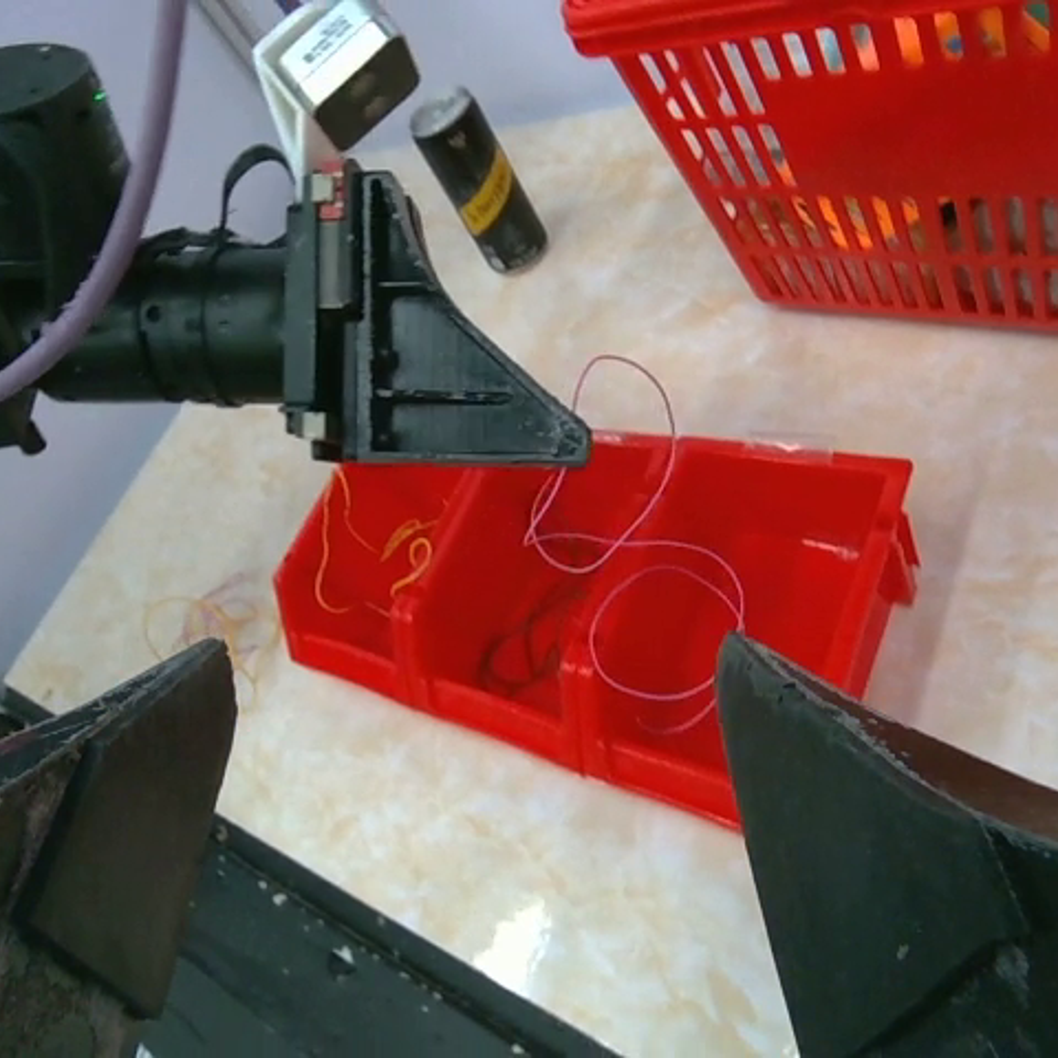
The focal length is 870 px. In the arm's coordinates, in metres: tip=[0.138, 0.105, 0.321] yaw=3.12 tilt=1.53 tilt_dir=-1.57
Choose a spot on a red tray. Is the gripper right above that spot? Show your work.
Red tray: pixel (481, 644)
Going straight down, the gripper lands at: (830, 974)
Error right in the picture ≈ -0.162 m
Error up in the picture ≈ 0.198 m
Picture right, in the arm's axes = (cos(yaw), sin(yaw)) = (cos(3.12), sin(3.12)) = (-1.000, 0.022)
Picture up, in the arm's axes = (-sin(yaw), cos(yaw)) = (-0.022, -1.000)
Move = error right × picture right + error up × picture up = -0.162 × (-1.000, 0.022) + 0.198 × (-0.022, -1.000) = (0.158, -0.202) m
New position = tip + move = (0.138, 0.105) + (0.158, -0.202) = (0.296, -0.097) m
Distance to move = √(0.158² + (-0.202)²) = 0.256 m
Lined up (within 0.02 m)? 0.256 ≥ 0.02, so no
